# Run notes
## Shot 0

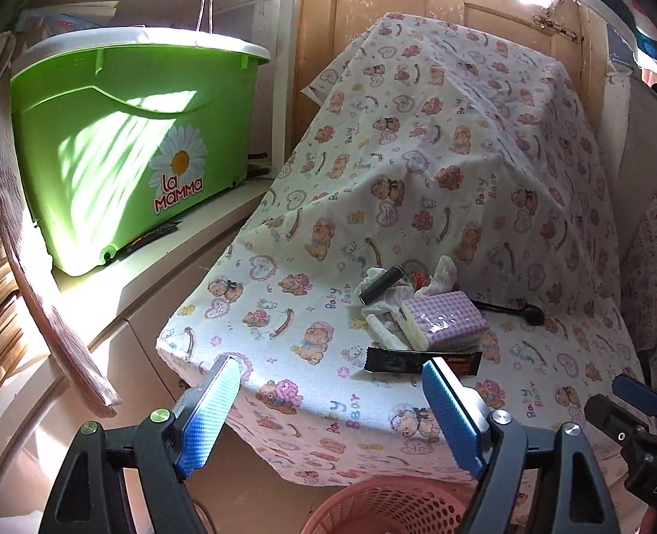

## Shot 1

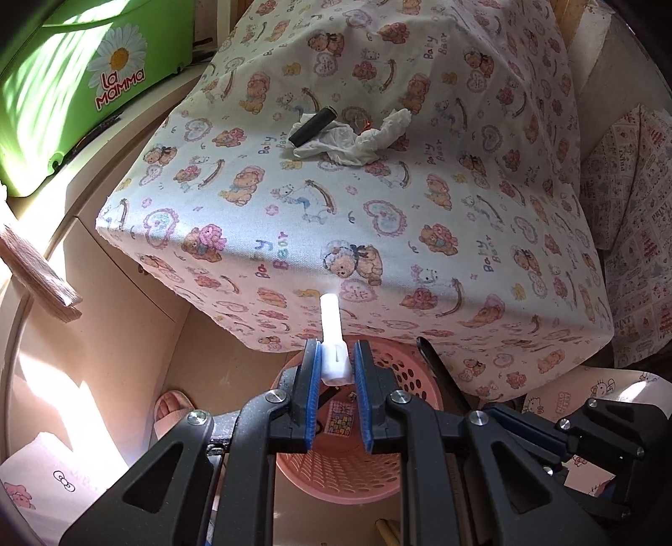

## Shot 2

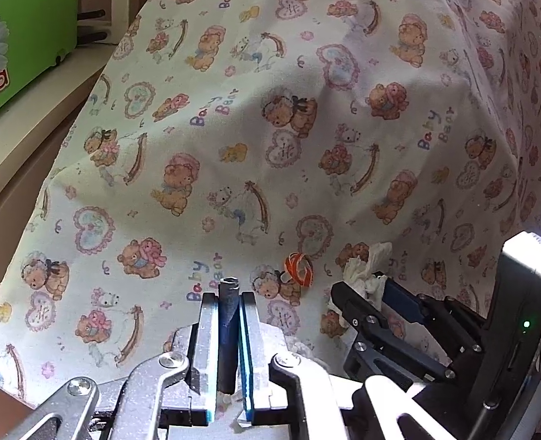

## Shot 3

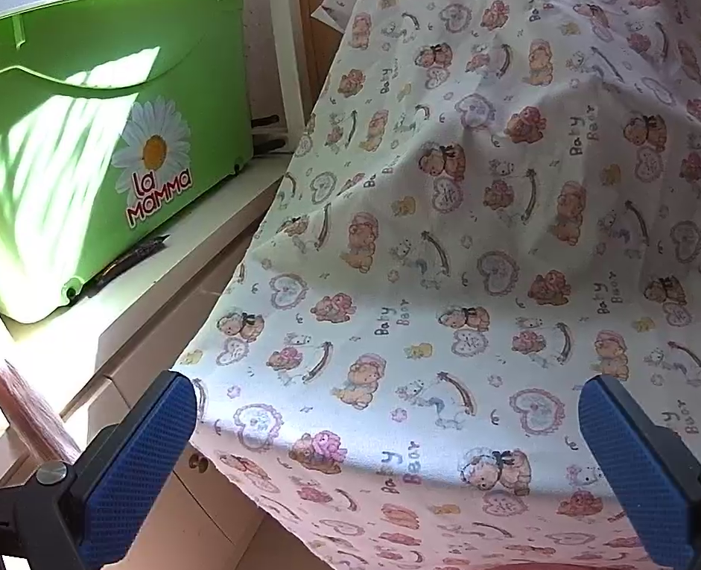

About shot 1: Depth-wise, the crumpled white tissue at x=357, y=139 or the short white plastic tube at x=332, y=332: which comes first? short white plastic tube
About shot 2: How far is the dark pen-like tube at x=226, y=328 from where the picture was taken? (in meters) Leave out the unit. 0.107
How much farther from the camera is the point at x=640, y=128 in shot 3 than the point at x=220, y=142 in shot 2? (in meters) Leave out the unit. 0.097
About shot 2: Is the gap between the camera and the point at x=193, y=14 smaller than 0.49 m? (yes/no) Yes.
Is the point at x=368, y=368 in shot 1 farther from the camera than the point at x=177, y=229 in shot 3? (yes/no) No.
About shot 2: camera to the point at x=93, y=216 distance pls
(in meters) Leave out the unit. 0.192
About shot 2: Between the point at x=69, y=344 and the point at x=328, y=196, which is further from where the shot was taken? point at x=328, y=196
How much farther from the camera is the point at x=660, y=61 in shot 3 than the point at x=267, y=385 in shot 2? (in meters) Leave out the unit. 0.221
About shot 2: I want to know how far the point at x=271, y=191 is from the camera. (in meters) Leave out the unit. 0.218
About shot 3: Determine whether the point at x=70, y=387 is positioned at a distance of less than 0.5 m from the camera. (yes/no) Yes.
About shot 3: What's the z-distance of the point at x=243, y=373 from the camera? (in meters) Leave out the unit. 0.309
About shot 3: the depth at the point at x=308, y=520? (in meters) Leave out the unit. 0.329
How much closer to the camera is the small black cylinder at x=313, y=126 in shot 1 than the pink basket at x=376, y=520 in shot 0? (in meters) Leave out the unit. 0.164
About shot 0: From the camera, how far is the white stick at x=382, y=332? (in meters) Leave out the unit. 0.231
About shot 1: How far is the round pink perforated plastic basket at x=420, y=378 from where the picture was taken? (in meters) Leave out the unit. 0.350
